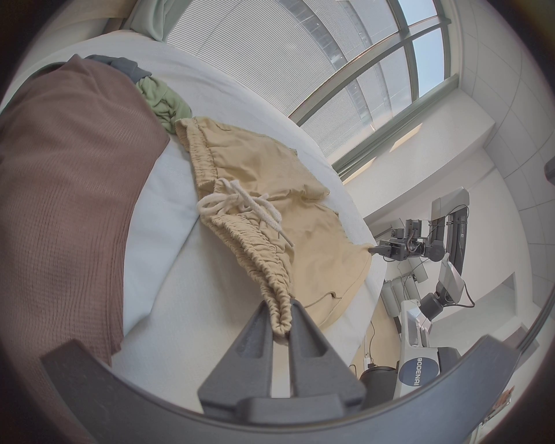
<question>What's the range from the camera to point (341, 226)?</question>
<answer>Point (341, 226) has a depth from the camera of 49.0 cm.</answer>
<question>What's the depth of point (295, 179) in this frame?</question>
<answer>The camera is separated from point (295, 179) by 34.2 cm.</answer>
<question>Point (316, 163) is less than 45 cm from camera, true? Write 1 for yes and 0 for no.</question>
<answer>0</answer>
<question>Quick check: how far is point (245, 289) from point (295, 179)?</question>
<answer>The distance separating point (245, 289) and point (295, 179) is roughly 26.8 cm.</answer>
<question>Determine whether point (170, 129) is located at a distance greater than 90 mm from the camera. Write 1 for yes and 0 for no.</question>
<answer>1</answer>
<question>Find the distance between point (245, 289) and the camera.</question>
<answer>In this image, the depth of point (245, 289) is roughly 15.3 cm.</answer>
